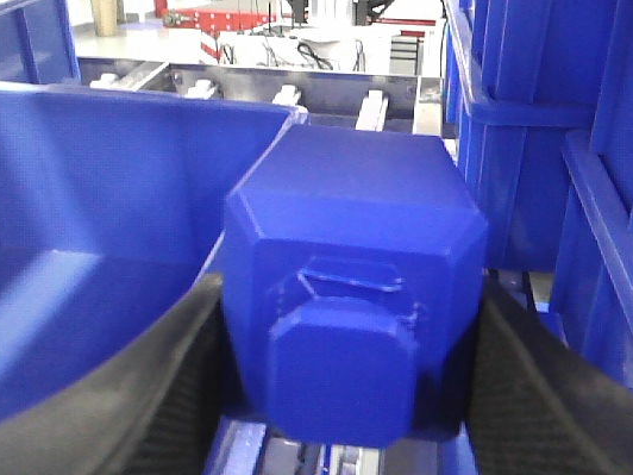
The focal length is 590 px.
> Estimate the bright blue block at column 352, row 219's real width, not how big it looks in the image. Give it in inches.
Maybe 1.7 inches.
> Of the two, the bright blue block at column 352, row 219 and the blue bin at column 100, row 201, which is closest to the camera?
It's the bright blue block.
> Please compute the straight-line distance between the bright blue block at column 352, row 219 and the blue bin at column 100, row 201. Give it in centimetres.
Roughly 49.9 centimetres in a straight line.
